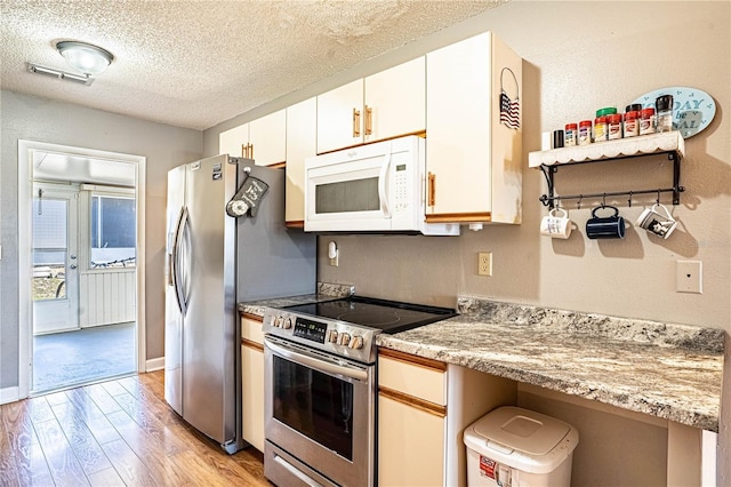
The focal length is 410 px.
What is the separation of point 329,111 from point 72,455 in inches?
96.7

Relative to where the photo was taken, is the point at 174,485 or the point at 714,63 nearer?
the point at 714,63

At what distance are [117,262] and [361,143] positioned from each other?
5.11m

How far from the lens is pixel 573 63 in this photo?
5.78ft

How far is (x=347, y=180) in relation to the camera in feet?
7.02

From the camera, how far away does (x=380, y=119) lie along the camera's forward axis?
207 cm

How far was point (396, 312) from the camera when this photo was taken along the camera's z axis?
2.17 meters

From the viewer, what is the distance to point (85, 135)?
353 cm

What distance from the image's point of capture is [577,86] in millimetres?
1750

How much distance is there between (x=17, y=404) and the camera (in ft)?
10.2

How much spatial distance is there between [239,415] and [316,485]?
76cm

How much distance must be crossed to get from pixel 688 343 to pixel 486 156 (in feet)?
3.24

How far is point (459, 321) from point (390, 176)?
0.75 meters

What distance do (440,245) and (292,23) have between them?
1.40m

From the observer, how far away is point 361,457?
66.7 inches

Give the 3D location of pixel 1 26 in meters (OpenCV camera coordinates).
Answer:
(-1.93, -1.15, 2.20)

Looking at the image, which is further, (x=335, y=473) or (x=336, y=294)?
(x=336, y=294)

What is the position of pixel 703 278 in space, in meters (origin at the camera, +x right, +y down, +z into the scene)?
(1.18, 0.12, 1.45)

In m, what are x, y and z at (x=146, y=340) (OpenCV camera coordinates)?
(-2.06, 0.91, 3.89)

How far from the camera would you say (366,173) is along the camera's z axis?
2.03m

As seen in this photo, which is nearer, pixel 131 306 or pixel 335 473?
pixel 335 473

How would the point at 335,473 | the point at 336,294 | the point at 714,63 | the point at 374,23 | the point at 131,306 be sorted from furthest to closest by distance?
1. the point at 131,306
2. the point at 336,294
3. the point at 374,23
4. the point at 335,473
5. the point at 714,63

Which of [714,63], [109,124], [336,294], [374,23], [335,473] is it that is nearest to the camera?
[714,63]
